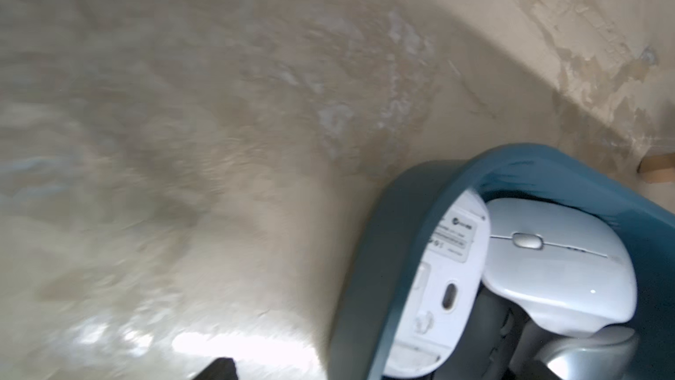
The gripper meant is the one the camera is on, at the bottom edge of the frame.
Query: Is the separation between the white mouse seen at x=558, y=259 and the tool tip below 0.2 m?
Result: yes
